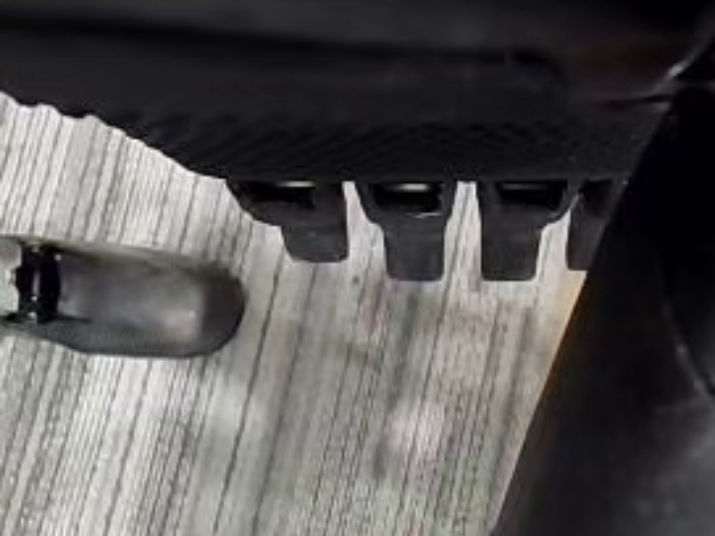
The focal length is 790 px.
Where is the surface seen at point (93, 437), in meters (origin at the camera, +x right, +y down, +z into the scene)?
(-0.162, 0.107, 0.524)

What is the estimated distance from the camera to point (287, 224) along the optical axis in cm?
15.4

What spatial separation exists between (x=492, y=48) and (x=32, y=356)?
516 millimetres

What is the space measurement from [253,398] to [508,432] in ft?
0.576

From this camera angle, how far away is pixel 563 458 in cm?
6.9

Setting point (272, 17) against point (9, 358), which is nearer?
point (272, 17)

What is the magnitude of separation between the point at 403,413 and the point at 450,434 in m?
0.036

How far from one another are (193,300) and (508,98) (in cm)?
46.1

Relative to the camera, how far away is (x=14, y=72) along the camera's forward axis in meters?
0.071

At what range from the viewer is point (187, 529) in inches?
20.49

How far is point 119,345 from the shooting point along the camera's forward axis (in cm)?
51.3

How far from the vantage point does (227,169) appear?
0.106m

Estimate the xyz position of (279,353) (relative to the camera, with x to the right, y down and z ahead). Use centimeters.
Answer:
(-4.9, 5.7, 53.7)

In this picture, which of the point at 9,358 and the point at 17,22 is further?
the point at 9,358

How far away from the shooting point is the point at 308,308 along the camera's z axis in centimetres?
54.3

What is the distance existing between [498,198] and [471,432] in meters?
0.427

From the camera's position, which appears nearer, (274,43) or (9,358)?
(274,43)

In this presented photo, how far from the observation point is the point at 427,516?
53.2cm

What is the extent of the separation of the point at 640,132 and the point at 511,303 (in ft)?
1.614

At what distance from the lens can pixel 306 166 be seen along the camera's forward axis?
0.102 meters

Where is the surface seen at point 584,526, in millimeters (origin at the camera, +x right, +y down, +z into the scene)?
(20, 23, 66)
